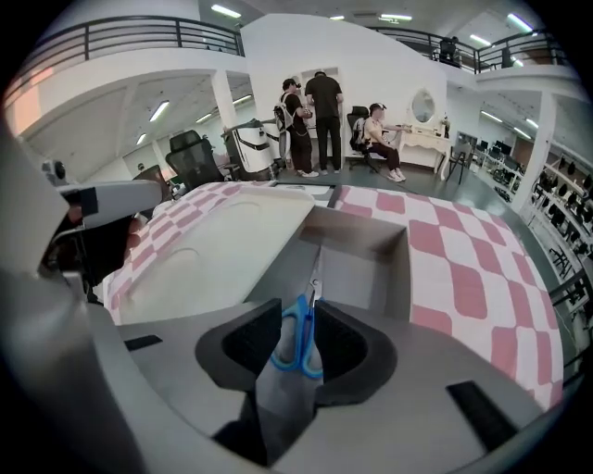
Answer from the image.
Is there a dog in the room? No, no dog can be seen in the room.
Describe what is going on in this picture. A gripper is holding a pair of blue-handled scissors over a table with a pink and white checked cloth, where an open grey box and a pale lid or tray lie. Behind the table is a large white room with office chairs, a white dressing table with a mirror, and three people, two standing and one sitting. An upper level with dark railings runs above.
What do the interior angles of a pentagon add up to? 540 degrees
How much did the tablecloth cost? I can't tell the tablecloth's price from the photo.
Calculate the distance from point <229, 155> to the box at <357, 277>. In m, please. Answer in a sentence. Taking depth into account, point <229, 155> and the box at <357, 277> are 2.79 m apart.
